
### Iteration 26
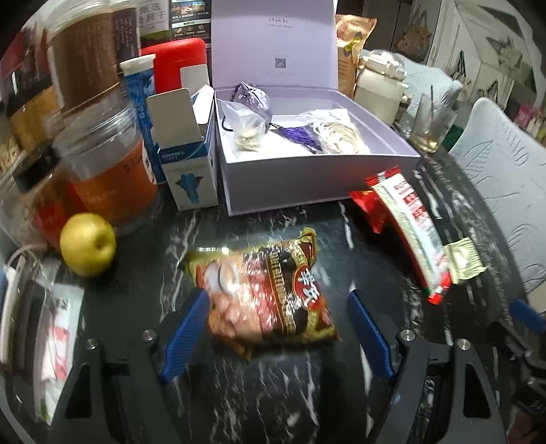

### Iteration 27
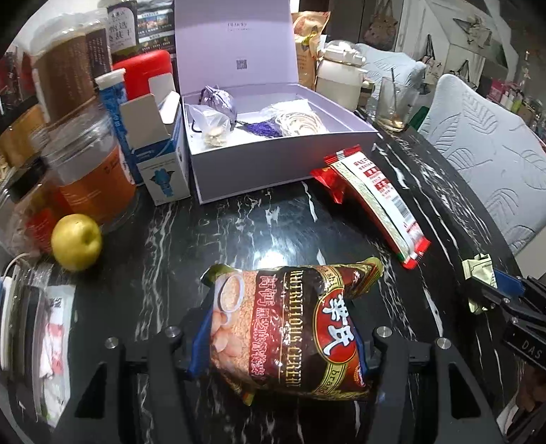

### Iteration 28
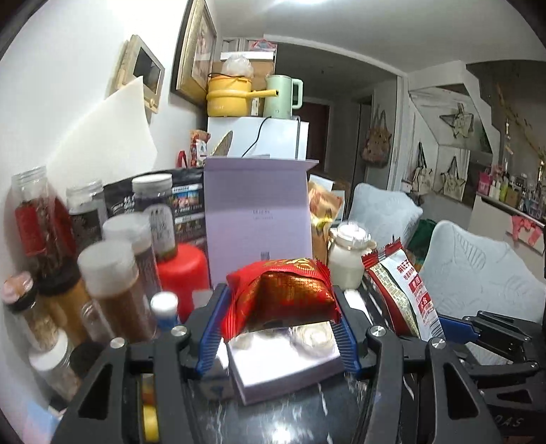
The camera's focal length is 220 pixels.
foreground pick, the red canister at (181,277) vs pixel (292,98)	The red canister at (181,277)
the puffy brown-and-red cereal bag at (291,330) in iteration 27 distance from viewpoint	6.9 centimeters
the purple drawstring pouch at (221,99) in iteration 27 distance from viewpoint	28.6 centimeters
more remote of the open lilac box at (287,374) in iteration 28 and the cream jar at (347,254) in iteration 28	The cream jar
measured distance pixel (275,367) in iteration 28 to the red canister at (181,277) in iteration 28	20.0 centimeters
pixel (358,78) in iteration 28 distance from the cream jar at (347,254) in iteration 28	246.8 centimeters
